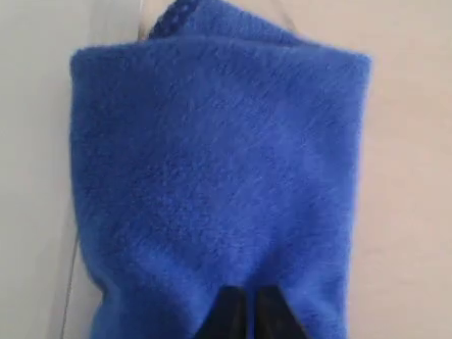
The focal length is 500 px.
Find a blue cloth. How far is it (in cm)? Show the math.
Position in the image: (215, 133)
Edges: (76, 215), (352, 219)
Size in the image = √((352 − 76)² + (219 − 215)²) = 276 px
True size ≈ 7.9 cm
Distance = focal length × true size / size in the image = 500 × 7.9 / 276 = 14.3 cm
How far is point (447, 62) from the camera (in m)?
0.204
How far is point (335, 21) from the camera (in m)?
0.192
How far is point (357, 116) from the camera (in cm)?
15.2
